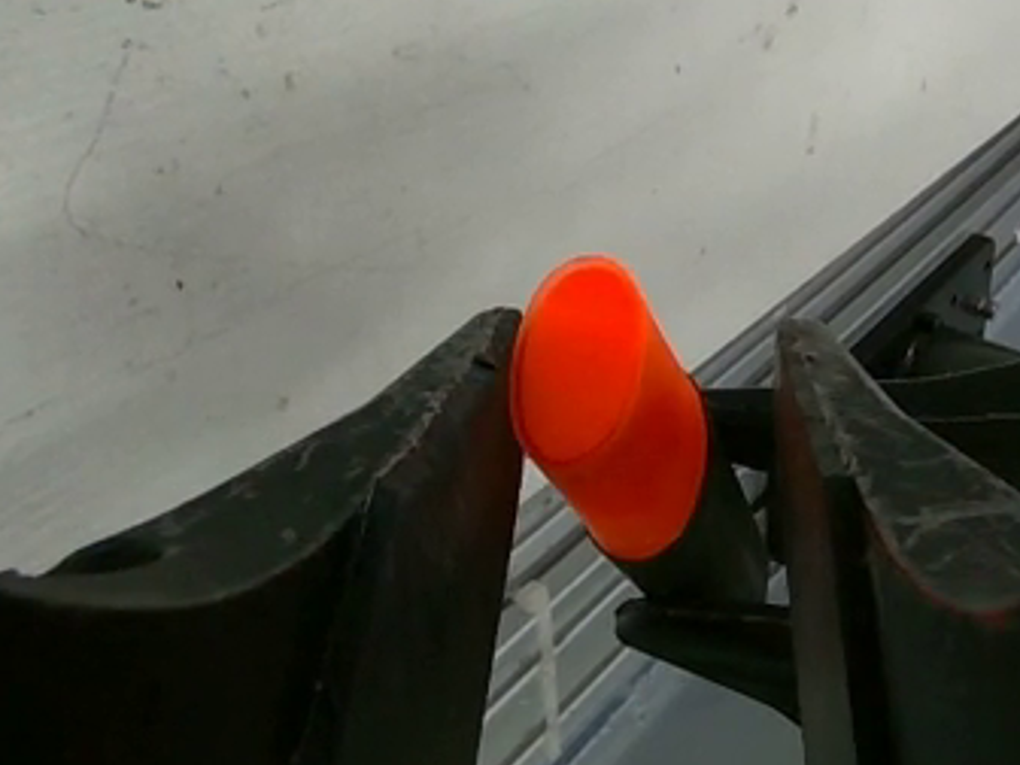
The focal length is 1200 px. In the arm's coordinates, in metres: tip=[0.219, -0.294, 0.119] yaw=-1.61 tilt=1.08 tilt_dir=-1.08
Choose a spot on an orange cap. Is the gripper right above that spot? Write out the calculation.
Orange cap: pixel (608, 417)
Where the gripper would land: (135, 175)
Error right in the picture ≈ -0.018 m (measured parallel to the ground, though from here the point appears right of the landing spot)
Error up in the picture ≈ 0.001 m
Picture right, in the arm's axes = (cos(yaw), sin(yaw)) = (cos(-1.61), sin(-1.61)) = (-0.039, -0.999)
Picture up, in the arm's axes = (-sin(yaw), cos(yaw)) = (0.999, -0.039)
Move = error right × picture right + error up × picture up = -0.018 × (-0.039, -0.999) + 0.001 × (0.999, -0.039) = (0.002, 0.018) m
Goal = tip + move = (0.219, -0.294) + (0.002, 0.018) = (0.221, -0.276) m
Length of the move = √(0.002² + 0.018²) = 0.018 m
Lined up (within 0.02 m)? 0.018 < 0.02, so yes
